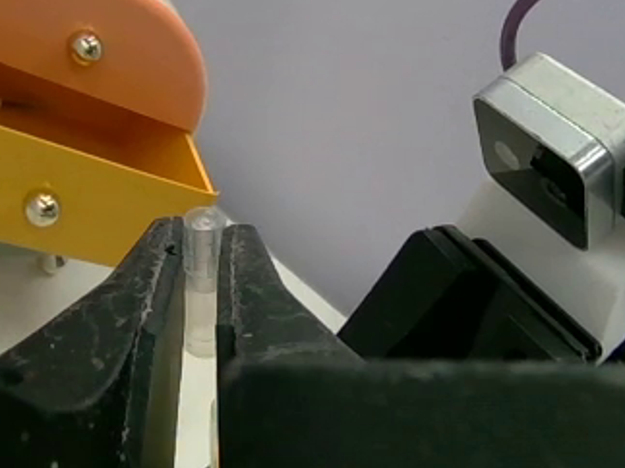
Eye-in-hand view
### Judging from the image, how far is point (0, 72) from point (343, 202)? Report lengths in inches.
17.7 inches

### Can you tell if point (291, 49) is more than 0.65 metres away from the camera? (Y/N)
Y

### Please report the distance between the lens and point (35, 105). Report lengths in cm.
54.9 centimetres

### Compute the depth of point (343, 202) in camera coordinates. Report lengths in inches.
34.3 inches

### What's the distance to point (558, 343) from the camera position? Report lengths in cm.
21.2 centimetres

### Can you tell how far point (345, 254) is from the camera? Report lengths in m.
0.893 metres

